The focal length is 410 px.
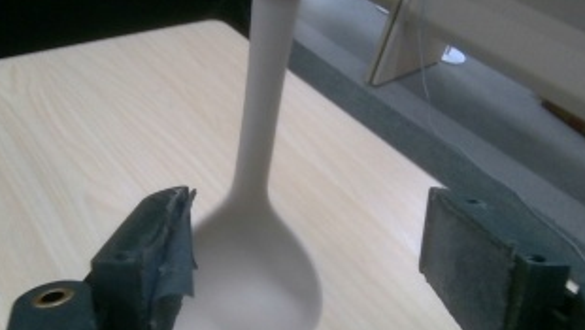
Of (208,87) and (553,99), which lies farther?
(553,99)

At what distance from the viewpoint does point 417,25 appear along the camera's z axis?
5.067ft

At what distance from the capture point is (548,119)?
71.55 inches

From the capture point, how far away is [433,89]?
71.53 inches

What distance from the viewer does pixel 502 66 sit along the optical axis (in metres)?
1.39

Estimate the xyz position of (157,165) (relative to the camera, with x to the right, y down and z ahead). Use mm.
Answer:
(-144, 0, 431)

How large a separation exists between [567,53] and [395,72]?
0.64 m

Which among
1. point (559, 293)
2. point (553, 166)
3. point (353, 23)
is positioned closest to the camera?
point (559, 293)

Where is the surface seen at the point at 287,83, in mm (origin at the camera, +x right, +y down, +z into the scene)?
(-8, -114, 586)

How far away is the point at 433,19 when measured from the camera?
1.48 meters

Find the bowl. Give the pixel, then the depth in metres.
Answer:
(251,287), 0.341 metres

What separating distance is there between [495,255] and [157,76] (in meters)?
0.53

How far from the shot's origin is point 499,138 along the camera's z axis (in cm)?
164.6

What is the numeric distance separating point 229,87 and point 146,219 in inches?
19.26

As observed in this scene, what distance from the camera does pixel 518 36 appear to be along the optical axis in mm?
1320

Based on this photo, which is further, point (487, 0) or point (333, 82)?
point (333, 82)

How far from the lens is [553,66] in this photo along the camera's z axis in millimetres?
1288

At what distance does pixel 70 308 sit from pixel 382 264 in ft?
1.19
